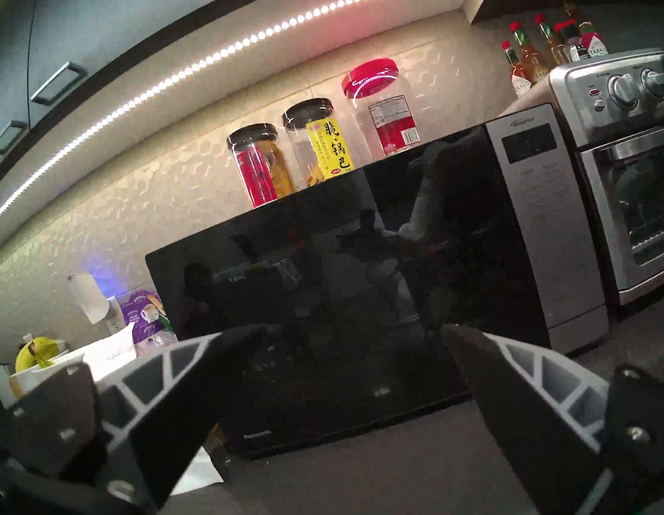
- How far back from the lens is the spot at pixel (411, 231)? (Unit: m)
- Roughly 0.314 m
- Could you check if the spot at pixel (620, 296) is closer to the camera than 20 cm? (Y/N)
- N
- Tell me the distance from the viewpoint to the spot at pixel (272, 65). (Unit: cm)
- Roughly 63.7 cm
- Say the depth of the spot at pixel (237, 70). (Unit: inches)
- Roughly 23.7 in
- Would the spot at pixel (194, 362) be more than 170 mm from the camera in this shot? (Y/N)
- N
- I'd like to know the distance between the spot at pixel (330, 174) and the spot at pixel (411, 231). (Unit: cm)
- Roughly 23.2 cm
